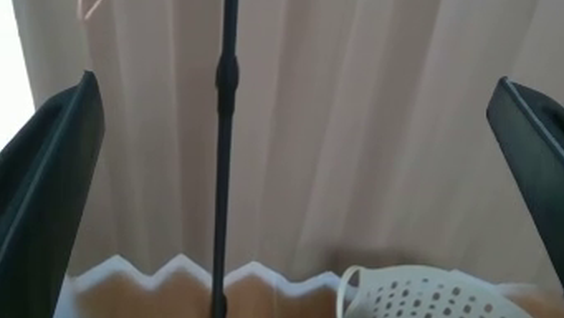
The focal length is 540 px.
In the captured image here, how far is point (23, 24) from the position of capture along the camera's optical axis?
0.930 meters

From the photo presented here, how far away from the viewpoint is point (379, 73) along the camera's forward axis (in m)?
1.040

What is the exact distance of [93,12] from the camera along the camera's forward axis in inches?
36.64

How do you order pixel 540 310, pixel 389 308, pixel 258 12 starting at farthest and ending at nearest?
pixel 540 310 > pixel 389 308 > pixel 258 12

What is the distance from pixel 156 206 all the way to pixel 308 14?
611 mm

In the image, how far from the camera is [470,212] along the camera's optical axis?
1356mm

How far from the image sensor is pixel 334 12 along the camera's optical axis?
0.950 m

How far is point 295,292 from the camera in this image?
148.1cm

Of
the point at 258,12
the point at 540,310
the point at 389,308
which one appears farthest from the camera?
the point at 540,310

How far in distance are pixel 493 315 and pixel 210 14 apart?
0.858 meters

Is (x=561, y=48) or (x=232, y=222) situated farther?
(x=232, y=222)

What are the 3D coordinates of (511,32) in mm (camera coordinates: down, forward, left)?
(-227, 965, -411)

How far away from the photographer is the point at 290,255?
1446 mm

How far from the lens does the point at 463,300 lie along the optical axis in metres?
1.213

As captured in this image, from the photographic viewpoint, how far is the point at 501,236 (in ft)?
4.684

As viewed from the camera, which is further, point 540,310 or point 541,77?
point 540,310

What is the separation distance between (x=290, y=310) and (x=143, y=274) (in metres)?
0.403

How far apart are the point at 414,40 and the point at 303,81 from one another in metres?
0.229

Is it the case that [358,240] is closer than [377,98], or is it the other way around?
[377,98]

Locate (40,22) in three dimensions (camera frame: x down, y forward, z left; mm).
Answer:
(-245, 937, 433)

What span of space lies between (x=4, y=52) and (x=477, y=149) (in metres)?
1.128

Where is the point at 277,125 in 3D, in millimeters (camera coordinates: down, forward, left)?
(-74, 1173, 10)

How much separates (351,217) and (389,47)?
1.650ft
